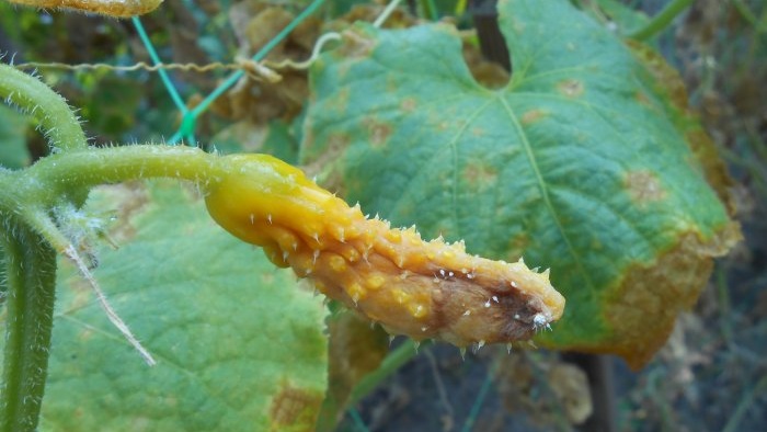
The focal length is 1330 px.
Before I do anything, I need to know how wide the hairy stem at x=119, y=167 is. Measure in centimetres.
0.7 centimetres

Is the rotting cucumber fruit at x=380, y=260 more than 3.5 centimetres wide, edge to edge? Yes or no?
no

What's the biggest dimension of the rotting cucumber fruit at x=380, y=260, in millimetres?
72 millimetres

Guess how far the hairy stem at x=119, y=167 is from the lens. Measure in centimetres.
26.3 centimetres

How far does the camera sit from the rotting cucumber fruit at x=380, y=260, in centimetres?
26.6 centimetres

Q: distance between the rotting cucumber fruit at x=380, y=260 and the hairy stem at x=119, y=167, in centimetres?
5.5 centimetres

